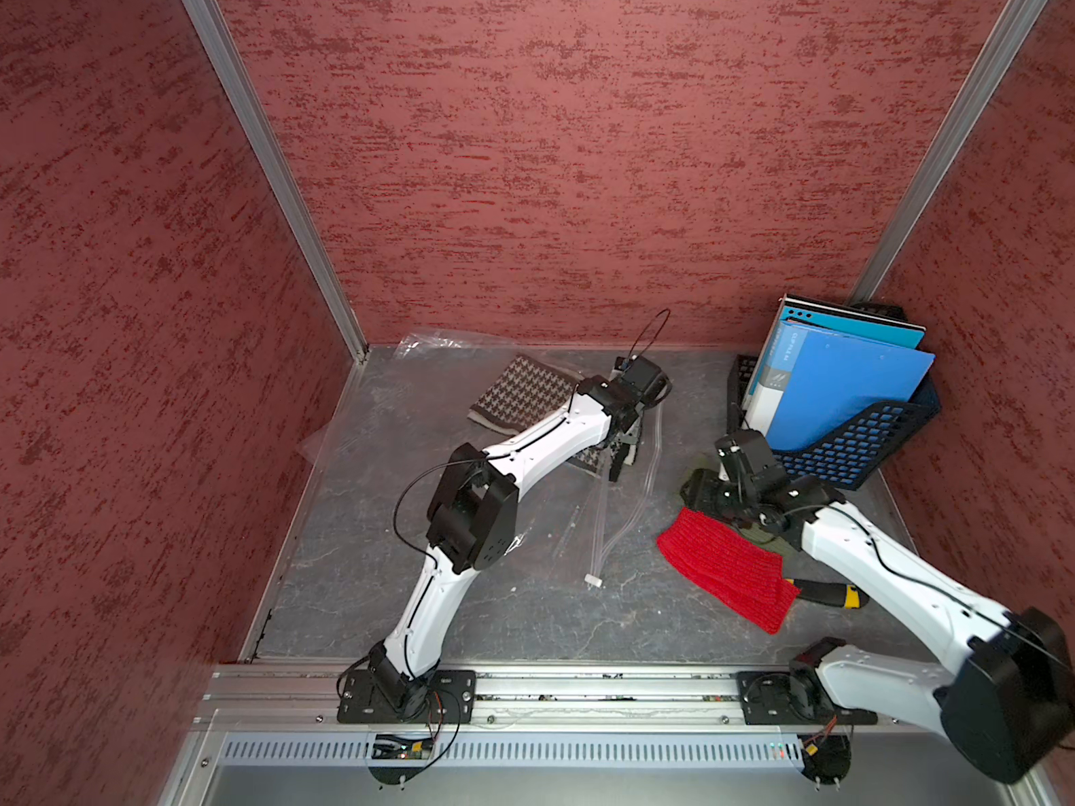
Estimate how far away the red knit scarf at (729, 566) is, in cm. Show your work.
Endpoints: (710, 593), (748, 539)
Actual size ≈ 12.3 cm
Size in the image = √((748 − 710)² + (593 − 539)²) = 66 px
Focal length ≈ 490 px
Depth = focal length × actual size / size in the image = 490 × 12.3 / 66 = 91.3 cm
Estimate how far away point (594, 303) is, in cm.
115.1
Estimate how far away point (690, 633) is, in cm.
82.1
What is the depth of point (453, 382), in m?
1.150
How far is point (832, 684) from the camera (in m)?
0.628
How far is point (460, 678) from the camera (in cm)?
76.7
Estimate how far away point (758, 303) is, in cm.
114.8
